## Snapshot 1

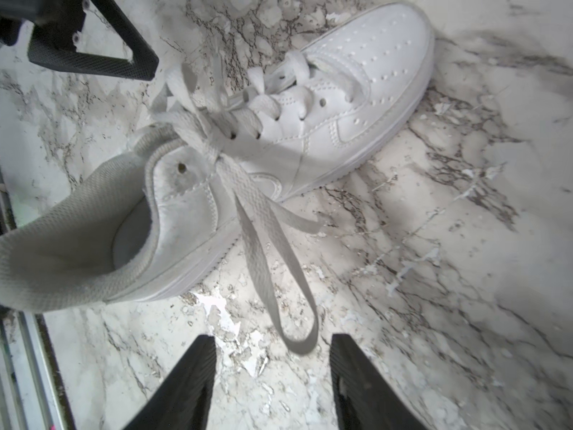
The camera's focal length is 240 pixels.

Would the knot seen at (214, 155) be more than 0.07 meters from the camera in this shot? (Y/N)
Y
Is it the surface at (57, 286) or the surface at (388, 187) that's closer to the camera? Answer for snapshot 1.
The surface at (57, 286)
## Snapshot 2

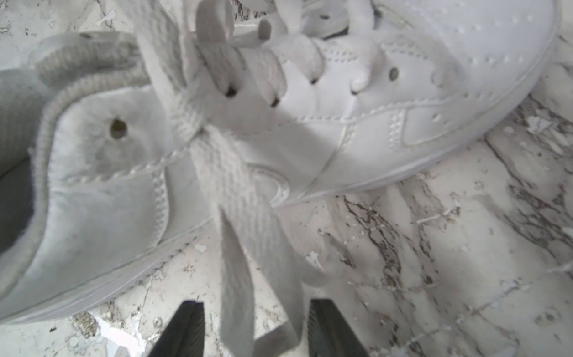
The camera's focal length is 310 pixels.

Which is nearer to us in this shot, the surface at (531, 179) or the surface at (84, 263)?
The surface at (84, 263)
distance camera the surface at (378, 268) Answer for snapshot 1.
About 0.180 meters
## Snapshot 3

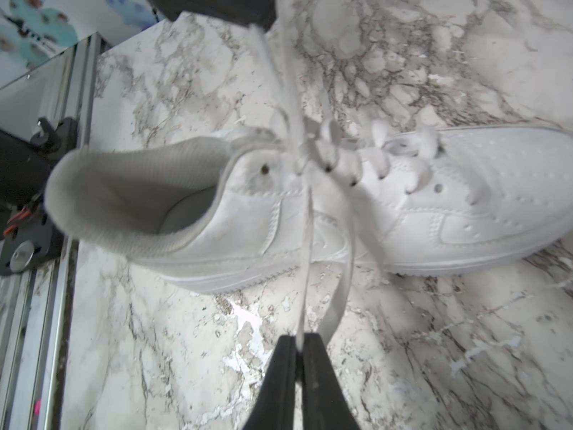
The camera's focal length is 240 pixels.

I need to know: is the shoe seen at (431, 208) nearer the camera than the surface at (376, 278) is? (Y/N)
Y
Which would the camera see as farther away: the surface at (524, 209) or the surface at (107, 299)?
The surface at (107, 299)
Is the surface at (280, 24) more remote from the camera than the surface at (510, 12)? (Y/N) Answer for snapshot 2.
N
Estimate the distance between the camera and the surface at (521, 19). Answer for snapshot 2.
About 0.119 meters
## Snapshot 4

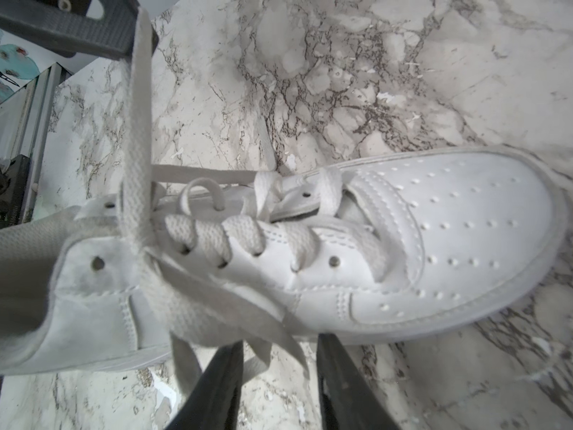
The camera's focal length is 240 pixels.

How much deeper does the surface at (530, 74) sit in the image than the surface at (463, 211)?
About 0.071 meters
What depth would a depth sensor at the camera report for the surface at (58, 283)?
About 0.072 meters
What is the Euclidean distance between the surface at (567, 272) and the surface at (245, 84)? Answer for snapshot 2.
About 0.161 meters
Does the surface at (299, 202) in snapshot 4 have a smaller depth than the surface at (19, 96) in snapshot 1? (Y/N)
Y
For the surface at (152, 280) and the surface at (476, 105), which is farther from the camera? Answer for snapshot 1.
The surface at (476, 105)
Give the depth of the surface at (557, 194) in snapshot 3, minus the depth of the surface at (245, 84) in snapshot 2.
0.037 meters
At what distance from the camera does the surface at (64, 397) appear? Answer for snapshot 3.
About 0.205 meters
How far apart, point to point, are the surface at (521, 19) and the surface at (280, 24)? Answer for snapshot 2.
About 0.091 meters
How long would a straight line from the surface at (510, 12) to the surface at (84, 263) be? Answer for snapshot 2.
About 0.161 meters
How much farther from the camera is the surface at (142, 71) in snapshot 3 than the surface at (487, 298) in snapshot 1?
0.192 meters
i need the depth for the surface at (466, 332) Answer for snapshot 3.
About 0.145 meters
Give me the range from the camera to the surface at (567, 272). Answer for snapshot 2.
About 0.152 meters
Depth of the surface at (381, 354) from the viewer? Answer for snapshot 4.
About 0.135 meters
